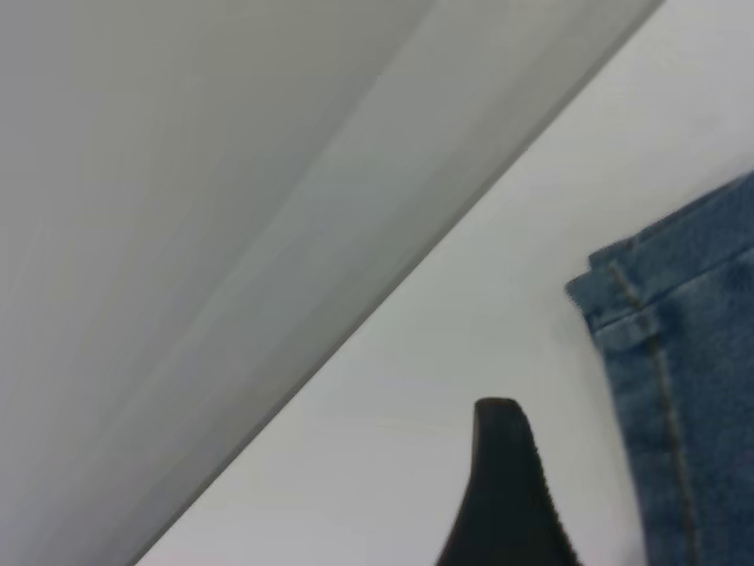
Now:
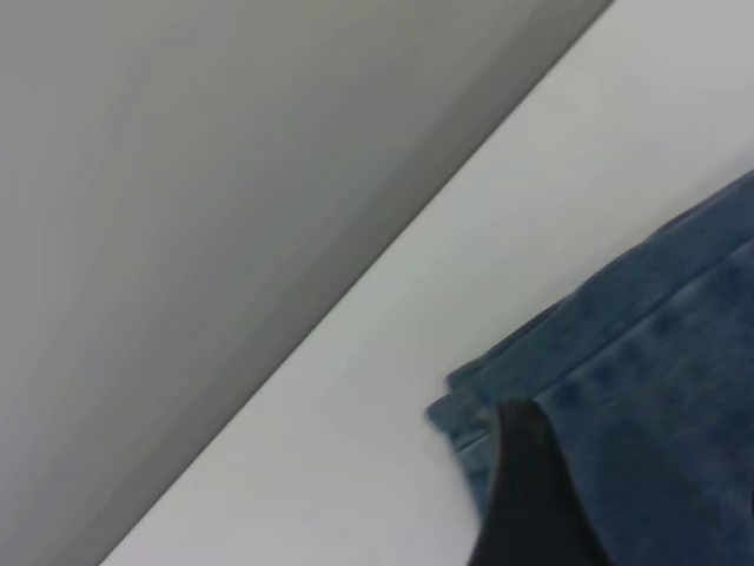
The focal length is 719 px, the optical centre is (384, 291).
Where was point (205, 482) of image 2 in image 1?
[316, 408]
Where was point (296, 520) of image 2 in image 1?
[413, 446]
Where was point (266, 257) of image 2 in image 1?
[379, 179]
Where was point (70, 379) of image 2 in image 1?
[180, 302]
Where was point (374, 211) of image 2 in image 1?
[494, 129]
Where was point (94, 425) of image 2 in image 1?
[203, 349]
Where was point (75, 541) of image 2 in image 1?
[182, 466]
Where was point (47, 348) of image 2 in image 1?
[159, 270]
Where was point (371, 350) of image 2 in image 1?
[494, 274]
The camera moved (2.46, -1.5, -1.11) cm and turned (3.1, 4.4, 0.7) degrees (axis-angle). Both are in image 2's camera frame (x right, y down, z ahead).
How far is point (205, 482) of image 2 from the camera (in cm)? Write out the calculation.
Same point in image 1: (316, 408)
Lens distortion: small
Without the rotation = (316, 408) rotated by (-3.1, -4.4, -0.7) degrees = (260, 451)
Disparity in x = 260 - 205 = 55 px
Pixels from centre = 260 - 384 = -124 px
Depth = (focal length * move right - pixels from centre * move ahead) / disparity = (719 * 2.46 - (-124) * (-1.11)) / 55 = (1768.74 - 137.64) / 55 = 1631.1 / 55 = 29.7 cm
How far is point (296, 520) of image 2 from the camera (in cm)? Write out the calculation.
Same point in image 1: (413, 446)
Lens distortion: small
Without the rotation = (413, 446) rotated by (-3.1, -4.4, -0.7) degrees = (360, 487)
Disparity in x = 360 - 296 = 64 px
Pixels from centre = 360 - 384 = -24 px
Depth = (focal length * move right - pixels from centre * move ahead) / disparity = (719 * 2.46 - (-24) * (-1.11)) / 64 = (1768.74 - 26.64) / 64 = 1742.1 / 64 = 27.2 cm
